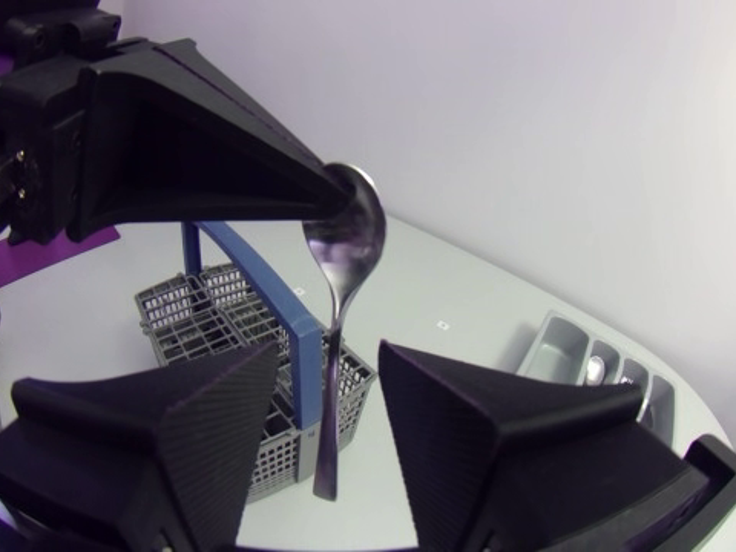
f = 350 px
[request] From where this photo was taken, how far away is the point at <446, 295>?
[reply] 60.5 cm
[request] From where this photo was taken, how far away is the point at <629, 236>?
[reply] 52.6 cm
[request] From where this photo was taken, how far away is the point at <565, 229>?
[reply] 60.9 cm
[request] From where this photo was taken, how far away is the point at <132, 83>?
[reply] 5.6 cm
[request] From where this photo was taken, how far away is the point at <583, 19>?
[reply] 40.5 cm
